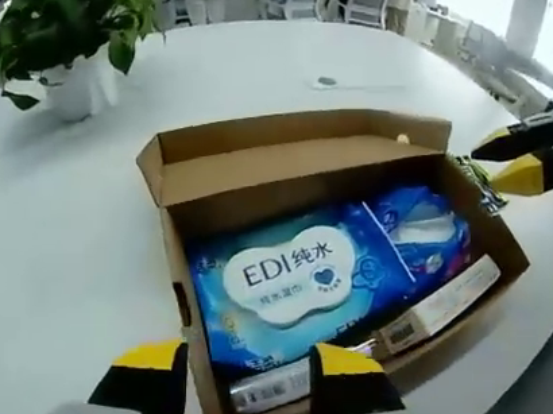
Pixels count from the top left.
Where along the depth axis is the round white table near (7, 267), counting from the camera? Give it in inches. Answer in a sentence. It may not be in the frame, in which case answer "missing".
Relative to the camera, the round white table near (7, 267) sits at a depth of 8.7 inches.
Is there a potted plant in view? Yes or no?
Yes.
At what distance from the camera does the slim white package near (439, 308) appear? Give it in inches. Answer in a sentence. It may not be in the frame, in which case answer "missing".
From the lens, the slim white package near (439, 308) is about 7.2 inches away.
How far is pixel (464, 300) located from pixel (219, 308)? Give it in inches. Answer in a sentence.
The real-world distance between pixel (464, 300) and pixel (219, 308) is approximately 7.8 inches.
